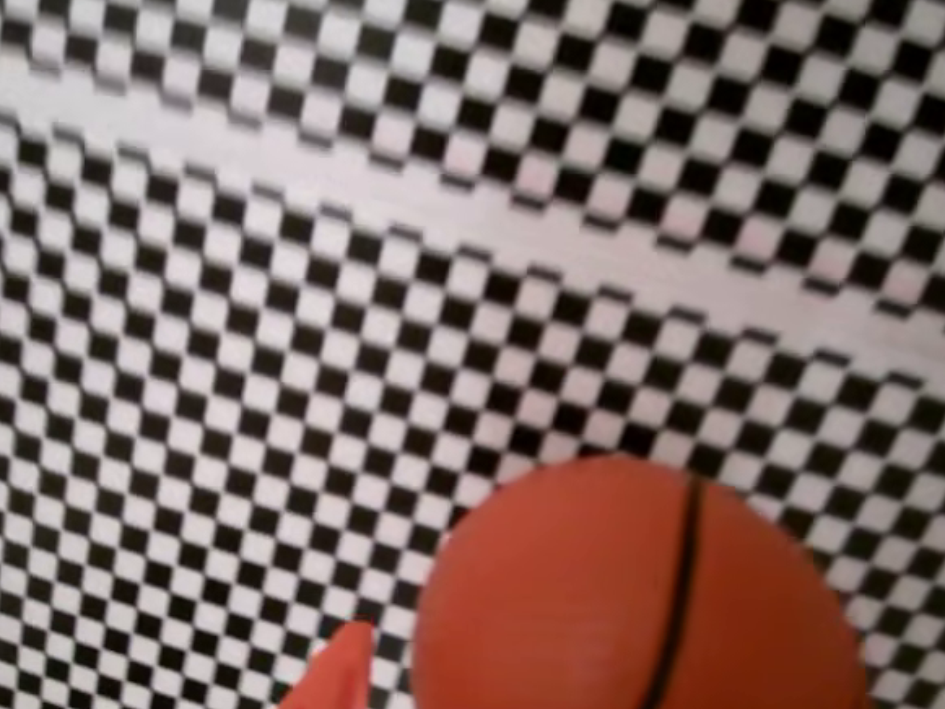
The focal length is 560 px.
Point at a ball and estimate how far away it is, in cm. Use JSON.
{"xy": [635, 617], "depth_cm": 6.2}
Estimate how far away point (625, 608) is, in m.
0.063
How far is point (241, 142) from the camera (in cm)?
10.2
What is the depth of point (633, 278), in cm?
10.3
